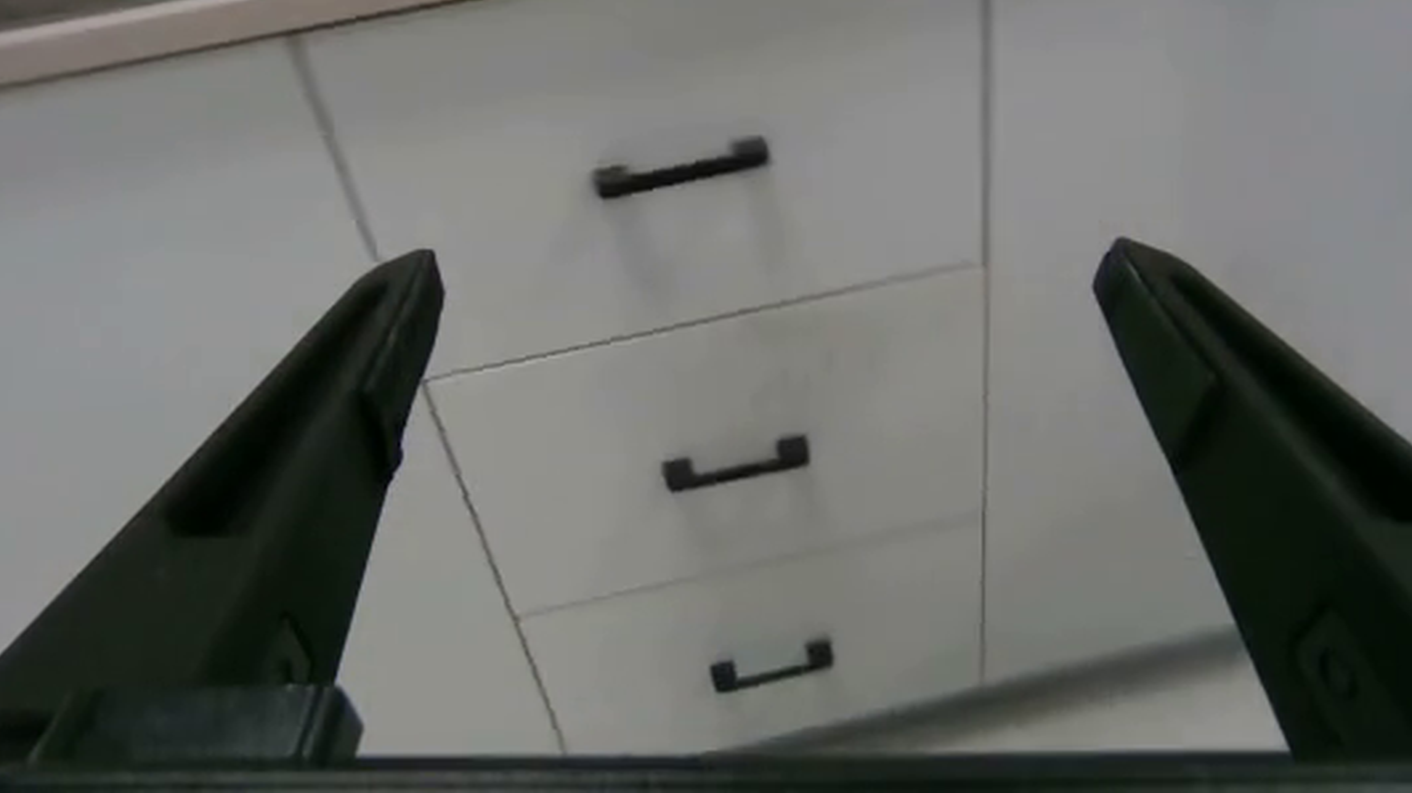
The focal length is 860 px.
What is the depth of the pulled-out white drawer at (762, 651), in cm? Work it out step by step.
Actual size ≈ 36.1 cm
Endpoints: (549, 698), (977, 605)
Apparent size = √((977 − 549)² + (698 − 605)²) = 438 px
Depth = focal length × actual size / apparent size = 860 × 36.1 / 438 = 70.9 cm
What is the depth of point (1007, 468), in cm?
65.9
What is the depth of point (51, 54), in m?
0.42
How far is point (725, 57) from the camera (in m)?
0.48
